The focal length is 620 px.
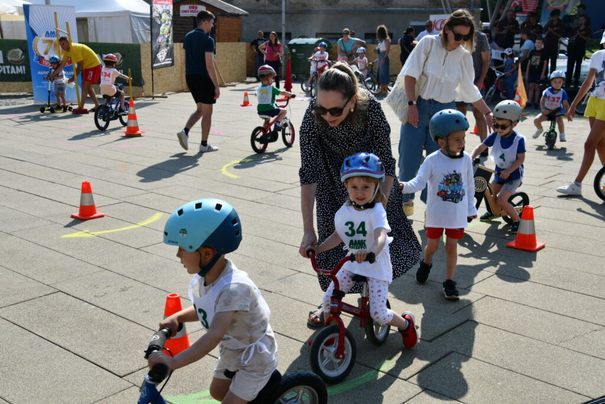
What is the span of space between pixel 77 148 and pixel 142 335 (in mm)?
7659

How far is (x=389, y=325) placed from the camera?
4129 millimetres

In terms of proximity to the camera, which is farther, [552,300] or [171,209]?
[171,209]

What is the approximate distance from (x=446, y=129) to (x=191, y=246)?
9.33ft

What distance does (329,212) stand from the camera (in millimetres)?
4293

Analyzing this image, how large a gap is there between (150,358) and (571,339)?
3.05 m

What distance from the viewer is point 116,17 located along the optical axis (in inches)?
834

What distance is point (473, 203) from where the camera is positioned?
5.08 m

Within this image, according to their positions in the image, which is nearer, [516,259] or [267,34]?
[516,259]

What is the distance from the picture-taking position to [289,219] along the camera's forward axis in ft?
23.0

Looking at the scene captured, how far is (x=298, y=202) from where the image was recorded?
772cm

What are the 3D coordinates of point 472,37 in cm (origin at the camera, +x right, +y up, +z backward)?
(165, 160, -604)

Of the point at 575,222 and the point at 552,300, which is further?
the point at 575,222

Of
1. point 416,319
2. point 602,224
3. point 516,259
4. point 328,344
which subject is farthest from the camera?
point 602,224

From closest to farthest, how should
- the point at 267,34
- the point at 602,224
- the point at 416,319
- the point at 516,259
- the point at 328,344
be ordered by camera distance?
the point at 328,344, the point at 416,319, the point at 516,259, the point at 602,224, the point at 267,34

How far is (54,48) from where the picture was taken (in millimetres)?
16562

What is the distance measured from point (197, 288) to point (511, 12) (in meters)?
20.9

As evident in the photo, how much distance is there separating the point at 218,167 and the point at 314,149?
18.7 ft

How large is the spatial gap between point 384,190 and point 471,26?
2.73 metres

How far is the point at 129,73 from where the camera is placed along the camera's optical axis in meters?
15.6

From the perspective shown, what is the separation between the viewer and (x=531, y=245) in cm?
613

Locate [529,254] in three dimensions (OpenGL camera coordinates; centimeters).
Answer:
(220, -50, -603)

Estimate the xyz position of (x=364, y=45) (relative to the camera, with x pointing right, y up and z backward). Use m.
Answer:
(2.40, 6.06, -24.16)
